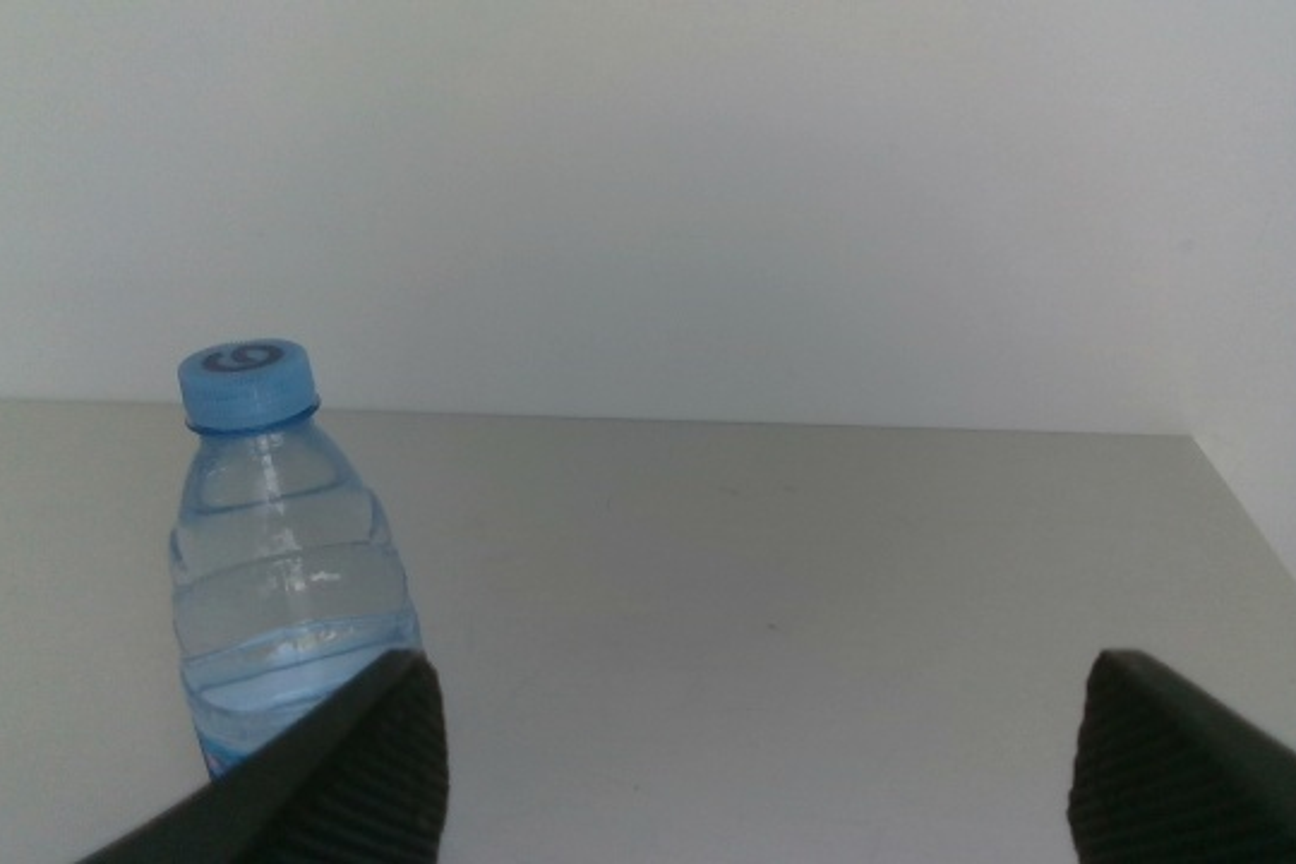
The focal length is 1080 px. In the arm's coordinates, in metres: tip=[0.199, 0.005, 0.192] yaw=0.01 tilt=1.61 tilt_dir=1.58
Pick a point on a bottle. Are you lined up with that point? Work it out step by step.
Bottle: at (294, 608)
Spot straight below the gripper: below the image
Offset right in the image ~ -0.121 m
Offset up in the image ~ 0.162 m
Image right, in the arm's axes = (cos(yaw), sin(yaw)) = (cos(0.01), sin(0.01)) = (1.000, 0.010)
Image up, in the arm's axes = (-sin(yaw), cos(yaw)) = (-0.010, 1.000)
Move = offset right * image right + offset up * image up = -0.121 * (1.000, 0.010) + 0.162 * (-0.010, 1.000) = (-0.123, 0.161) m
Goal = tip + move = (0.199, 0.005) + (-0.123, 0.161) = (0.076, 0.166) m
Distance to move = sqrt((-0.123)**2 + 0.161**2) = 0.203 m
Lined up (within 0.02 m)? 0.203 >= 0.02, so no
